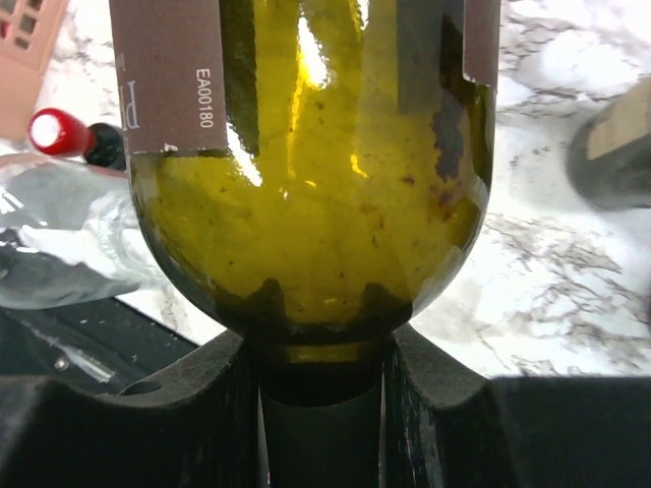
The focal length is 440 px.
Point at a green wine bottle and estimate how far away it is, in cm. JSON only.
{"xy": [307, 106], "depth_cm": 7.4}
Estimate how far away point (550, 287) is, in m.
0.328
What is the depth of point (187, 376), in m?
0.079
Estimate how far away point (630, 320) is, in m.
0.318
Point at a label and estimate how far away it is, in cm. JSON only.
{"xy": [169, 66], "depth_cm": 7.7}
